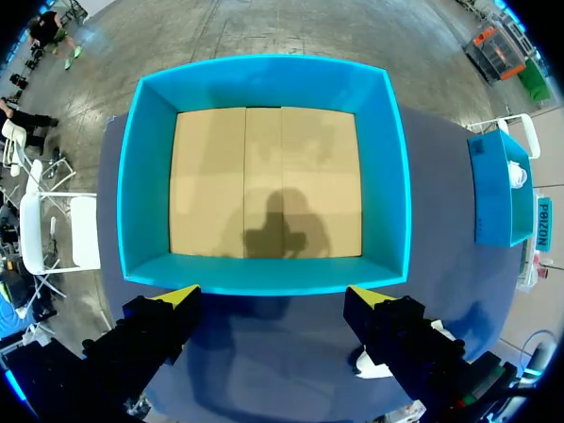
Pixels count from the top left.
Which of these two is further from the camera: the point at column 289, row 245, the shoebox at pixel column 258, row 72? Tell me briefly.

Looks like the point at column 289, row 245.

Using depth, how far is the point at column 359, row 136 from the shoebox at pixel column 258, row 72? No need to be exact. Tell me briefly.

It comes to 8 inches.

In terms of distance from the camera, does the point at column 202, row 166 exceed the point at column 343, row 273? (Y/N)

Y

please estimate depth for the point at column 351, row 194
No need to be exact. Tell me briefly.

Somewhere near 14 inches.

